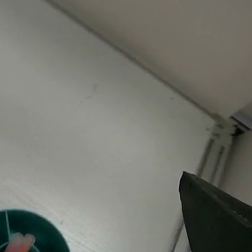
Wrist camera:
Camera-wise, point column 162, row 9 or point column 59, row 173, which is closer? Answer in JSON.
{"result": "point column 59, row 173"}
Depth reading at point column 187, row 54, in cm? Answer in JSON.
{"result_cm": 72.9}
Please tell me the depth of point column 198, row 45 as seen from the camera. (in cm) Answer in JSON.
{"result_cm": 70.5}
Depth of point column 76, row 106 from the viewer, in cm? Answer in JSON.
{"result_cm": 64.9}
At what distance from the camera does point column 196, row 157 appear, in cm? Answer in JSON.
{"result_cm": 71.2}
what is distance of point column 136, row 189 to the camera
(in cm) Answer in JSON.
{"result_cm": 62.1}
How far apart, point to point, are point column 162, row 9 and point column 136, row 189, in cm? Answer in JSON.
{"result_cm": 34.4}
